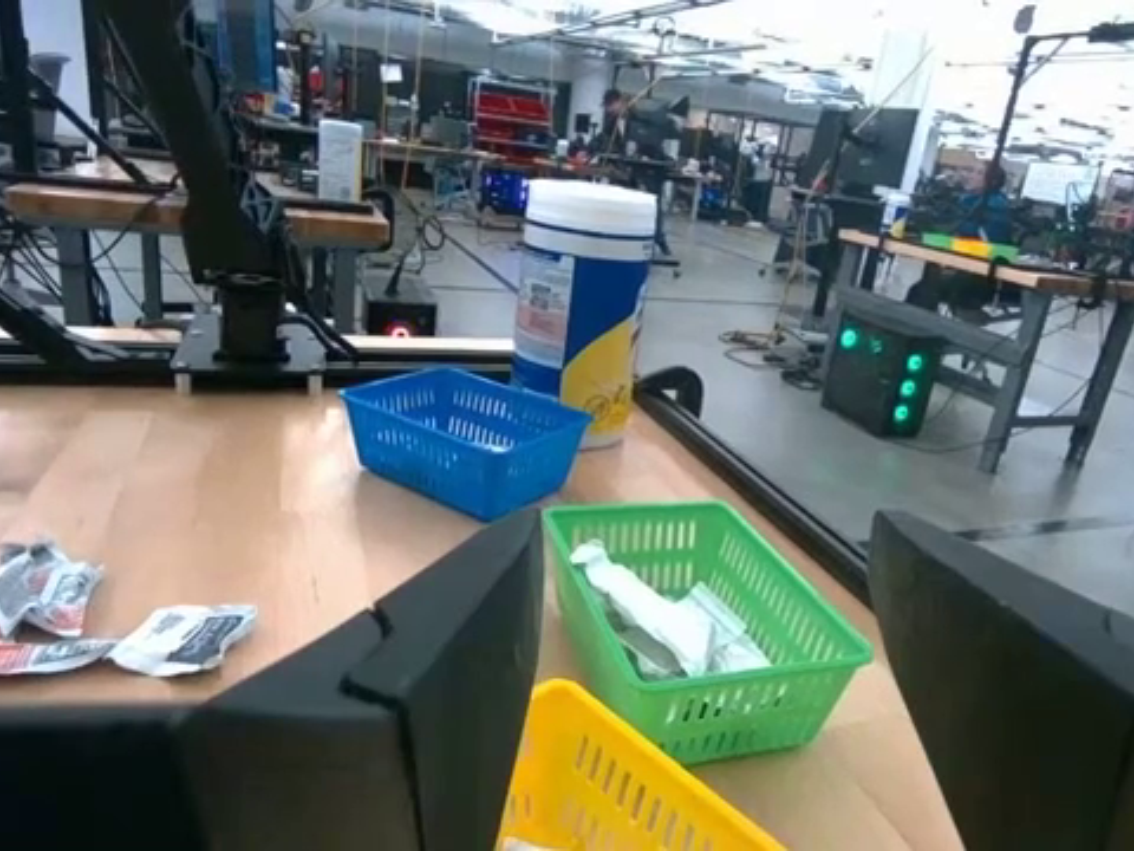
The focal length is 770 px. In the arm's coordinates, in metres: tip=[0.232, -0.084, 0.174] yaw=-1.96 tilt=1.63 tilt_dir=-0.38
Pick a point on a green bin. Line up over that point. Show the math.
Green bin: at (714, 717)
Where the gripper would land: below the image
Error right in the image: about 0.055 m
Error up in the image: about 0.185 m
Image right, in the arm's axes = (cos(yaw), sin(yaw)) = (cos(-1.96), sin(-1.96)) = (-0.379, -0.925)
Image up, in the arm's axes = (-sin(yaw), cos(yaw)) = (0.925, -0.379)
Move = error right * image right + error up * image up = 0.055 * (-0.379, -0.925) + 0.185 * (0.925, -0.379) = (0.150, -0.121) m
Goal = tip + move = (0.232, -0.084) + (0.150, -0.121) = (0.382, -0.205) m
Length of the move = sqrt(0.150^2 + (-0.121)^2) = 0.193 m
Lined up already (within 0.02 m)? 0.193 >= 0.02, so no
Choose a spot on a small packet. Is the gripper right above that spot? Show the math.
Small packet: at (185, 637)
Where the gripper would land: below the image
Error right in the image: about -0.196 m
Error up in the image: about 0.223 m
Image right, in the arm's axes = (cos(yaw), sin(yaw)) = (cos(-1.96), sin(-1.96)) = (-0.379, -0.925)
Image up, in the arm's axes = (-sin(yaw), cos(yaw)) = (0.925, -0.379)
Move = error right * image right + error up * image up = -0.196 * (-0.379, -0.925) + 0.223 * (0.925, -0.379) = (0.281, 0.097) m
Goal = tip + move = (0.232, -0.084) + (0.281, 0.097) = (0.513, 0.013) m
Length of the move = sqrt(0.281^2 + 0.097^2) = 0.297 m
Lined up (within 0.02 m)? 0.297 >= 0.02, so no
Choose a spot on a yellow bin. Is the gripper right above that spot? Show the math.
Yellow bin: at (601, 790)
Where the gripper would land: below the image
Error right in the image: about 0.005 m
Error up in the image: about 0.121 m
Image right, in the arm's axes = (cos(yaw), sin(yaw)) = (cos(-1.96), sin(-1.96)) = (-0.379, -0.925)
Image up, in the arm's axes = (-sin(yaw), cos(yaw)) = (0.925, -0.379)
Move = error right * image right + error up * image up = 0.005 * (-0.379, -0.925) + 0.121 * (0.925, -0.379) = (0.110, -0.050) m
Goal = tip + move = (0.232, -0.084) + (0.110, -0.050) = (0.342, -0.134) m
Length of the move = sqrt(0.110^2 + (-0.050)^2) = 0.121 m
Lined up (within 0.02 m)? 0.121 >= 0.02, so no
